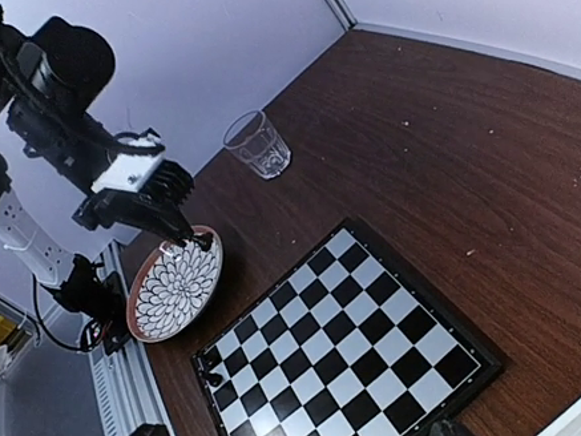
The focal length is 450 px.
Q1. Which is closer: the spot at (69,118), the spot at (446,430)?
A1. spot at (446,430)

Q2. Work out how far the spot at (125,114) is from the camera's viewpoint. [metres] Digits only.
A2. 0.844

Q3. Which one is more distant from the lens: the spot at (40,356) or the spot at (281,372)?
A3. spot at (40,356)

Q4. Camera-to-spot at (266,103) range? [metres] Digits only.
A4. 0.977

